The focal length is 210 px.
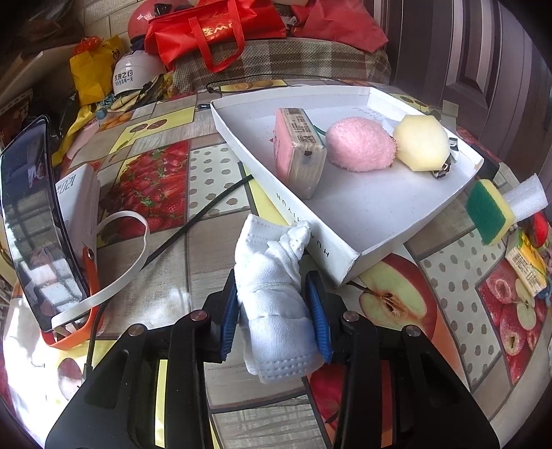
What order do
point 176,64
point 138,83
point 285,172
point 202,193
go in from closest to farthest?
point 285,172
point 202,193
point 176,64
point 138,83

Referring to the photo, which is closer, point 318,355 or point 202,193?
point 318,355

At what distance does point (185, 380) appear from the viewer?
0.150ft

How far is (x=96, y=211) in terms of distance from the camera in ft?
0.53

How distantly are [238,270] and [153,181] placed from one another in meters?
0.17

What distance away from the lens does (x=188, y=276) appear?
128mm

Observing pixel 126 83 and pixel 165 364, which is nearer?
pixel 165 364

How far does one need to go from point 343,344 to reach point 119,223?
19.8 cm

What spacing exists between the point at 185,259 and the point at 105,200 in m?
0.15

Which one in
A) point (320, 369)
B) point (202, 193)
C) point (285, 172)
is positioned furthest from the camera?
point (202, 193)

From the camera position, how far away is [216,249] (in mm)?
142

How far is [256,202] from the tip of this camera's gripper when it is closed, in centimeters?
6.9

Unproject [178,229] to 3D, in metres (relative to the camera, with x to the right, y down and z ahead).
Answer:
(-0.072, 0.003, 0.151)

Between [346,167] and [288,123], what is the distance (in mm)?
71

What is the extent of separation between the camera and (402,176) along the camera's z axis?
18.8 centimetres

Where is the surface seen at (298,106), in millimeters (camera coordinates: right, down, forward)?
(37, -176, 277)

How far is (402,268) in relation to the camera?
0.420 ft

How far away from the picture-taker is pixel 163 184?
19.2 centimetres

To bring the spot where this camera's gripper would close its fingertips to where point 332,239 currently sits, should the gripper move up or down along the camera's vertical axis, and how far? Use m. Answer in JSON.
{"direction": "up", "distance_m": 0.029}

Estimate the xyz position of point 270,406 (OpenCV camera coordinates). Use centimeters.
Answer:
(-0.1, 9.2, 8.0)

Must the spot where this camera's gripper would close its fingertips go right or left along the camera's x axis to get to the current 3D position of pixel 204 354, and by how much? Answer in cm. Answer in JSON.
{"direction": "left", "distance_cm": 2.4}

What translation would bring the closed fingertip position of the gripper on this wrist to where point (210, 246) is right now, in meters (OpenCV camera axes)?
(-0.044, -0.021, 0.013)

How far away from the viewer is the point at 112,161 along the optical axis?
0.786 feet

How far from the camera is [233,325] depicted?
8.0 centimetres

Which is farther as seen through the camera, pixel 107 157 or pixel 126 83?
pixel 126 83

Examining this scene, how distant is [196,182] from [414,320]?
210 millimetres

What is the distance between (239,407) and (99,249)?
0.17 metres
